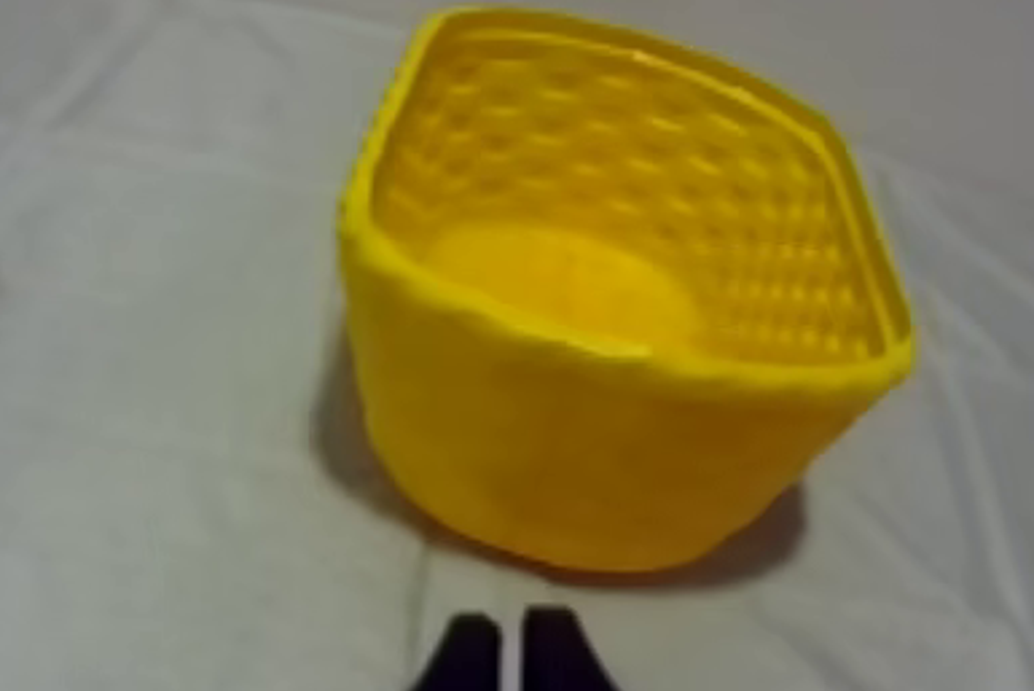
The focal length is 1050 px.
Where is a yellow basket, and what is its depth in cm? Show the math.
Pixel: (670, 391)
Opposite edges: (342, 214), (882, 394)
Size in the image = √((882 − 342)² + (394 − 214)²) = 569 px
Actual size ≈ 16.2 cm
Distance = focal length × actual size ÷ size in the image = 1050 × 16.2 ÷ 569 = 29.9 cm
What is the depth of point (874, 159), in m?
0.645
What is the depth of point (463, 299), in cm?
26.6
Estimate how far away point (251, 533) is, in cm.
32.7
